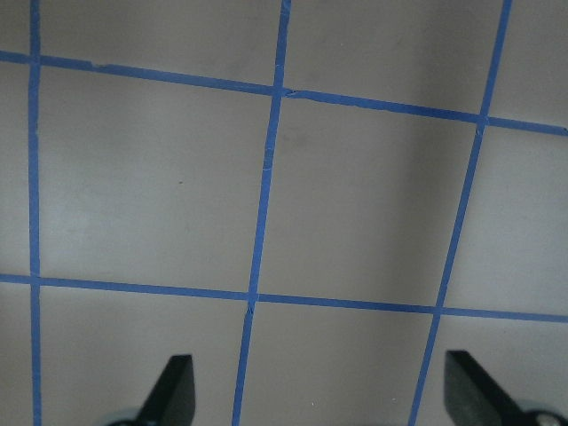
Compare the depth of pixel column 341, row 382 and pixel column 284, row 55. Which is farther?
pixel column 341, row 382
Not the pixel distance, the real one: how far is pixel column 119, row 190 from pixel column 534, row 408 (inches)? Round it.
24
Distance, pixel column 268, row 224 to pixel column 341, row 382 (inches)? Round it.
9
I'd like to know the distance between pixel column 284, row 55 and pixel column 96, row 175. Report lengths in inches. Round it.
9
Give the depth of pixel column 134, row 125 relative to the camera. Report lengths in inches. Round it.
17
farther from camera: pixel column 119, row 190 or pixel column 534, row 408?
pixel column 534, row 408
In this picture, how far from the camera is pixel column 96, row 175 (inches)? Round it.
17
